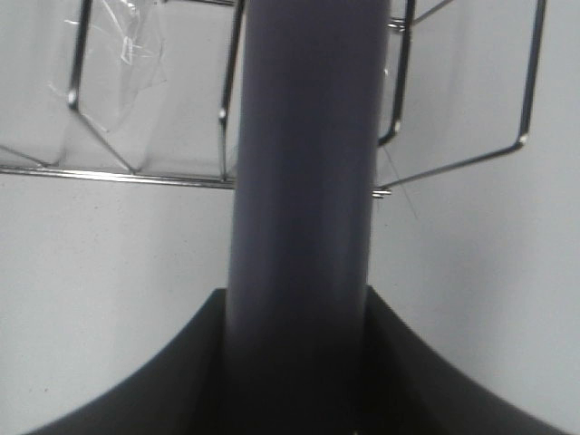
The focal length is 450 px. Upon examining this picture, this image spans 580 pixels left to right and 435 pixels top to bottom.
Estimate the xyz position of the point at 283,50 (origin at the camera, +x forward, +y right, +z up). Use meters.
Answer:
(0.092, -0.001, 0.031)

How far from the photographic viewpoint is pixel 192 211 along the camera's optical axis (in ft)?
0.712

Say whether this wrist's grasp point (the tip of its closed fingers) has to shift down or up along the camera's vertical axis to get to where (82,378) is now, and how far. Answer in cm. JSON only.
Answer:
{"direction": "down", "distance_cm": 4.9}

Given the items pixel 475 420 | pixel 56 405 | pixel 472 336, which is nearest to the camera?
pixel 475 420

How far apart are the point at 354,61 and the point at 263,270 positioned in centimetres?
4.7

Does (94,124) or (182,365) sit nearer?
(182,365)

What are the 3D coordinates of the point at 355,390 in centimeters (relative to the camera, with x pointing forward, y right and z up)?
(9.4, 1.4, -3.9)

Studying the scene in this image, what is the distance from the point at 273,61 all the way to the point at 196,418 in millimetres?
66

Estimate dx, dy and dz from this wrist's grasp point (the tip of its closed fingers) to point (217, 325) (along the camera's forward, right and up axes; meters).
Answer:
(-0.025, -0.015, 0.005)

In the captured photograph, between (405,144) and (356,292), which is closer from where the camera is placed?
(356,292)

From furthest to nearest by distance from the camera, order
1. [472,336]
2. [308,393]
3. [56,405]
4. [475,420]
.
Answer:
[472,336], [56,405], [308,393], [475,420]

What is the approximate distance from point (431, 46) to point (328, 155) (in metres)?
0.172

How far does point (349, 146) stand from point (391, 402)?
4.8 centimetres

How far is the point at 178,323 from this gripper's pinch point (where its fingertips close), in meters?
0.111

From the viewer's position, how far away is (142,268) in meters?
0.213

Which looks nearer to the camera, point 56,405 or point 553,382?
point 56,405

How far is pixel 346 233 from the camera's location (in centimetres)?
9.3

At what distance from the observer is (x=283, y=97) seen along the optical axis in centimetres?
9.1

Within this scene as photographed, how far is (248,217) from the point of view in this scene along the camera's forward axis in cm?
9.4

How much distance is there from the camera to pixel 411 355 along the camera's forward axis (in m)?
0.084

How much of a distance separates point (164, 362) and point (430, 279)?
6.99 inches

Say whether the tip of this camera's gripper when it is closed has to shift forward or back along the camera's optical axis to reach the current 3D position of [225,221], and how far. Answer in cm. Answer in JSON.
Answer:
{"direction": "forward", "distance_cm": 9.9}

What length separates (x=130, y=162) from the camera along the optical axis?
8.41 inches

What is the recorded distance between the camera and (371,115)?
96mm

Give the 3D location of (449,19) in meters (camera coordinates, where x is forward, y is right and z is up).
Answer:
(0.235, 0.082, 0.094)

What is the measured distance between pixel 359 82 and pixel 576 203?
0.672ft

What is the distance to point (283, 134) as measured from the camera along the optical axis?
90 mm
